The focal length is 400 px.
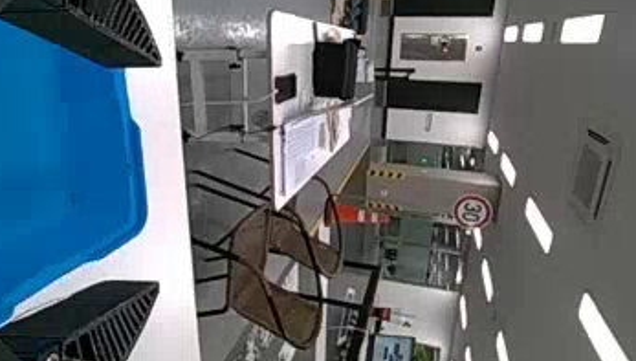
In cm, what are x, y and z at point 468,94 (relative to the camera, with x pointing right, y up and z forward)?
(342.6, 197.5, 915.0)

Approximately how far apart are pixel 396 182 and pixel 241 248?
699.9 cm

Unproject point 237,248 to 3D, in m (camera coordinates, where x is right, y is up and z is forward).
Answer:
(-0.334, -0.280, 1.629)

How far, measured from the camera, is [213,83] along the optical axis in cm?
213.7

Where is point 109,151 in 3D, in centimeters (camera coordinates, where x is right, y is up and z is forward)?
(-21.8, 3.1, 40.4)

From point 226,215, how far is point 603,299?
10.739ft

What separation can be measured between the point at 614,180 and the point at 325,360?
4.560 metres

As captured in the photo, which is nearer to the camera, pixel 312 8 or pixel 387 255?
pixel 312 8

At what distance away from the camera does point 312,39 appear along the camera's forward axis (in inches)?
56.23

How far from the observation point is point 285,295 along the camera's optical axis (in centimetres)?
195.5

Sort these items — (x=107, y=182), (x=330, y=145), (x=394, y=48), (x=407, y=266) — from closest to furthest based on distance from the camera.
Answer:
(x=107, y=182) → (x=330, y=145) → (x=394, y=48) → (x=407, y=266)

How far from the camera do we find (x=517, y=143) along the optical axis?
6.856 meters

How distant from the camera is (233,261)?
1602 millimetres

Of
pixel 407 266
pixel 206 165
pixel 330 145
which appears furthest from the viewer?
pixel 407 266

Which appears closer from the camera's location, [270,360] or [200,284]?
[200,284]

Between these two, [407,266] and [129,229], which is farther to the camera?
[407,266]

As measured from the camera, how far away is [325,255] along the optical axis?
87.94 inches

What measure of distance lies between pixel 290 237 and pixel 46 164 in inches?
75.18

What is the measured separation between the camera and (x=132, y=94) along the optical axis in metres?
0.498

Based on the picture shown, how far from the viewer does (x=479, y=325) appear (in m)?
8.110

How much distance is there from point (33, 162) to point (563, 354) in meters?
5.034

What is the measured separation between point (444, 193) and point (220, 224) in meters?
6.572

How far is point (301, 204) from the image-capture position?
4192mm
